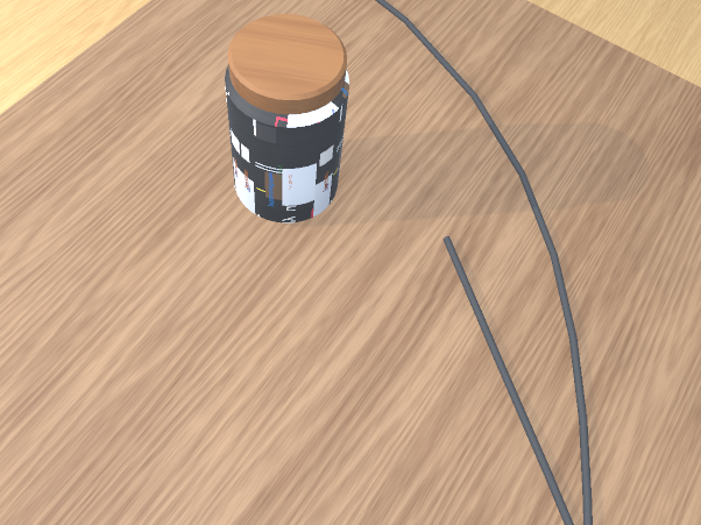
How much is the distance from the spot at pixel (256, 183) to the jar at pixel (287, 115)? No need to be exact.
7 cm.
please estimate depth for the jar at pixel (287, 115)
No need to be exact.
37 cm.
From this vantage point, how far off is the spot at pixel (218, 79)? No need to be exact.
52 cm.
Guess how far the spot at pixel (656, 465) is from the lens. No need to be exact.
40 cm.
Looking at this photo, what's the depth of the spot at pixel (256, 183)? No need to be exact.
43 cm.
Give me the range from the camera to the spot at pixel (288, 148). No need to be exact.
39 cm.
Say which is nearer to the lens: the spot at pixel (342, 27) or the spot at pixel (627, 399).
The spot at pixel (627, 399).
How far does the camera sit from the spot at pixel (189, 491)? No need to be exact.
37 cm.
